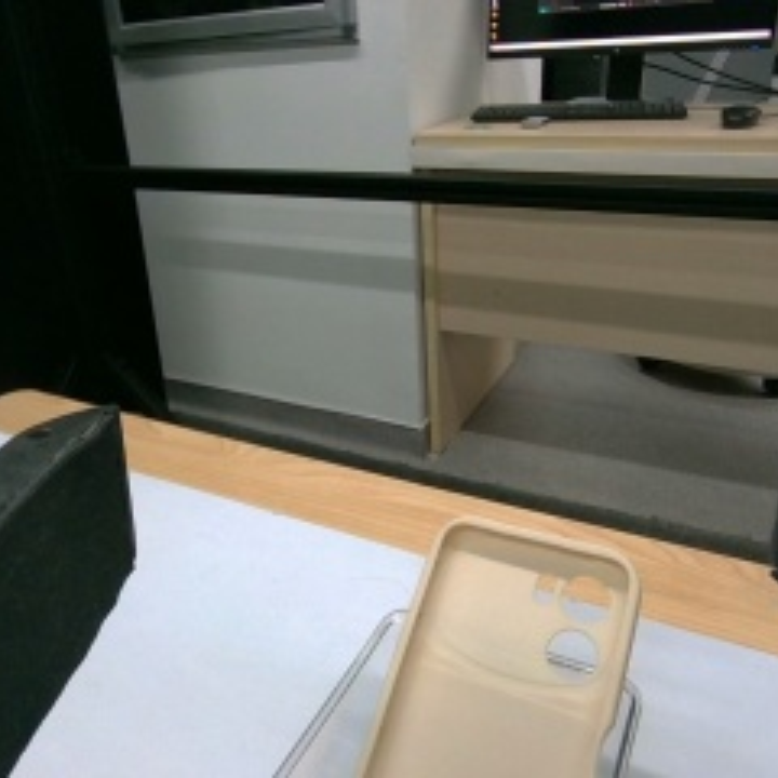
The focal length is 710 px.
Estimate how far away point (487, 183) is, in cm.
105.7
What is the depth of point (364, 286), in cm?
159.5
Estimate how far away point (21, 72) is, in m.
1.34
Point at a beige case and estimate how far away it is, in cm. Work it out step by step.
Pixel: (510, 659)
Endpoints: (405, 639), (617, 699)
Apparent span = √((617 - 405)² + (699 - 639)²) = 220 px
Real span ≈ 7.9 cm
Distance from the camera = focal length · real span / apparent span = 710 · 7.9 / 220 = 25.5 cm
